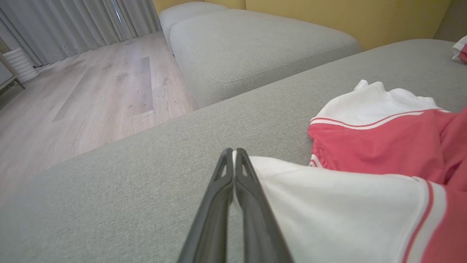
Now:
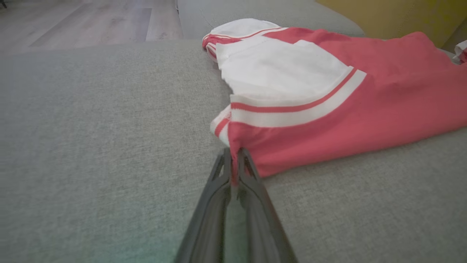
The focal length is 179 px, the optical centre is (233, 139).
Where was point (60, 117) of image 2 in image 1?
[133, 244]
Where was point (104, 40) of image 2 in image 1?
[115, 99]
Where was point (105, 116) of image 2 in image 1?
[168, 235]
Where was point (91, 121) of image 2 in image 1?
[159, 243]
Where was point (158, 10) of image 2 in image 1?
[155, 56]
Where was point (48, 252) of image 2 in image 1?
out of view
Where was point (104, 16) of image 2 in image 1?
[110, 76]
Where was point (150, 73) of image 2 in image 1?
[186, 175]
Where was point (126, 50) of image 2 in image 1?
[157, 147]
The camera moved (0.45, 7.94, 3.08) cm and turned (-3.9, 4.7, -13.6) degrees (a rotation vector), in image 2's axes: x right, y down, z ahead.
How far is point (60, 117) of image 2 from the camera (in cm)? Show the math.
Same point in image 1: (133, 244)
Lens distortion: too large to triangulate
Depth: about 13.2 cm
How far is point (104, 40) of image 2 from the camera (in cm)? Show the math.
Same point in image 1: (115, 99)
Lens distortion: too large to triangulate
Depth: about 114.0 cm
